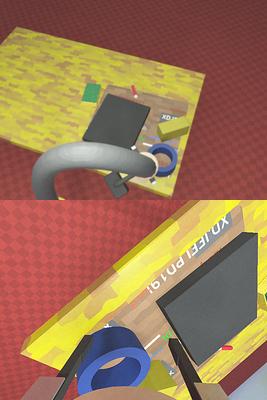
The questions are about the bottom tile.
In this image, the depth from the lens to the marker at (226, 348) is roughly 40.9 cm.
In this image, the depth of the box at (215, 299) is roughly 26.2 cm.
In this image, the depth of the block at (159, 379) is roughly 27.3 cm.
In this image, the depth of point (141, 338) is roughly 27.1 cm.
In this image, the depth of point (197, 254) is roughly 23.5 cm.
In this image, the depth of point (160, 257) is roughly 21.1 cm.
